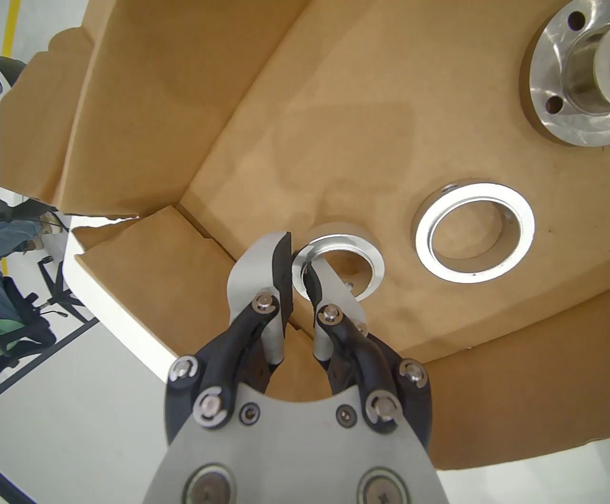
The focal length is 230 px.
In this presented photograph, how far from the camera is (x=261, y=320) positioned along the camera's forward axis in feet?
0.25

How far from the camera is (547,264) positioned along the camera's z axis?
105 mm

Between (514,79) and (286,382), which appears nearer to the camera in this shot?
(514,79)

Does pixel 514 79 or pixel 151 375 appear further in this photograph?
pixel 151 375

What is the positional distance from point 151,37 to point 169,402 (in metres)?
0.12

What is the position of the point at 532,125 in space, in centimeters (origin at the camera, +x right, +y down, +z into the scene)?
(9.8, -5.4, 8.6)

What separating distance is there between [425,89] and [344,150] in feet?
0.14

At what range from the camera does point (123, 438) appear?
0.41 meters

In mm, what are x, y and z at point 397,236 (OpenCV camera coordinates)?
(55, -10, 124)

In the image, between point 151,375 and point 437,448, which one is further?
point 151,375

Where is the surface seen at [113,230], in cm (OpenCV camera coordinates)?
(-11.1, -1.5, 13.3)

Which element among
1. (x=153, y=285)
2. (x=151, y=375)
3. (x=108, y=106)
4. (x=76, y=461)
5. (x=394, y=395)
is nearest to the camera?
(x=394, y=395)

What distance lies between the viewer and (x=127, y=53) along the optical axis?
77mm

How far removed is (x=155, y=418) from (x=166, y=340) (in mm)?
506

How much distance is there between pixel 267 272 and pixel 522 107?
0.12 m

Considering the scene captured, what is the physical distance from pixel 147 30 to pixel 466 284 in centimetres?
18.2

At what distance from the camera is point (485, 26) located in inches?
3.09

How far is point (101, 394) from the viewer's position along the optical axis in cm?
42.3

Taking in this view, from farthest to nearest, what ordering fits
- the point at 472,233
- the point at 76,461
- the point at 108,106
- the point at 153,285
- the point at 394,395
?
the point at 76,461, the point at 153,285, the point at 472,233, the point at 108,106, the point at 394,395

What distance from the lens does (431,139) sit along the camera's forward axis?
0.10 meters

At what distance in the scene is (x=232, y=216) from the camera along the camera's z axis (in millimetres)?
154

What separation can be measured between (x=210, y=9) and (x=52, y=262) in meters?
2.34

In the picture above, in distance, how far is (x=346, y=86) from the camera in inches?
4.08
